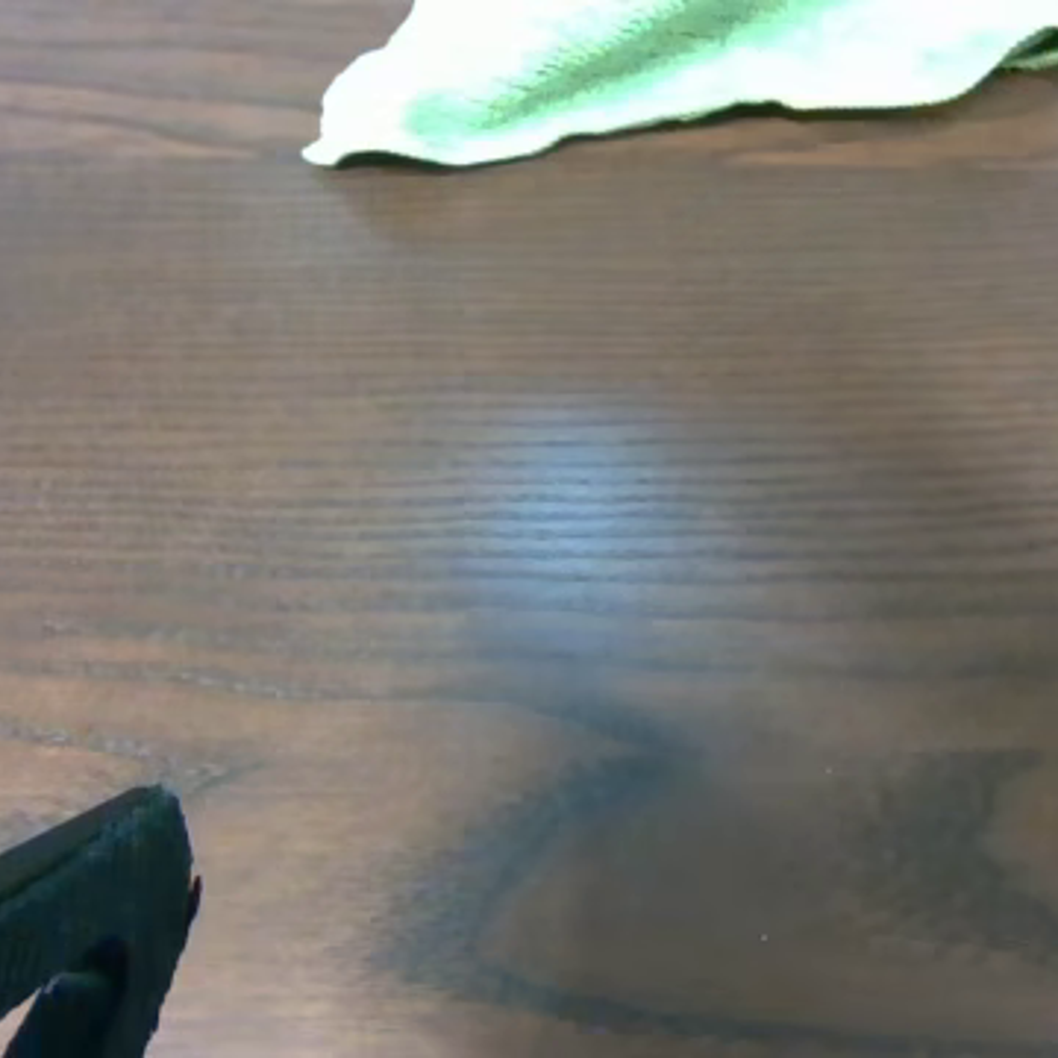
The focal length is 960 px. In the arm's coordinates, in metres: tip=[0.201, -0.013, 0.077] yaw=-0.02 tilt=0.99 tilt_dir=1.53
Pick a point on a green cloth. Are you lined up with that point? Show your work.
Green cloth: at (506, 74)
Going straight down, the gripper lands at: (630, 985)
Error right in the image ≈ -0.038 m
Error up in the image ≈ 0.222 m
Image right, in the arm's axes = (cos(yaw), sin(yaw)) = (cos(-0.02), sin(-0.02)) = (1.000, -0.020)
Image up, in the arm's axes = (-sin(yaw), cos(yaw)) = (0.020, 1.000)
Move = error right · image right + error up · image up = -0.038 · (1.000, -0.020) + 0.222 · (0.020, 1.000) = (-0.034, 0.223) m
New position = tip + move = (0.201, -0.013) + (-0.034, 0.223) = (0.167, 0.210) m
Distance to move = √((-0.034)² + 0.223²) = 0.226 m
Lined up (within 0.02 m)? 0.226 ≥ 0.02, so no
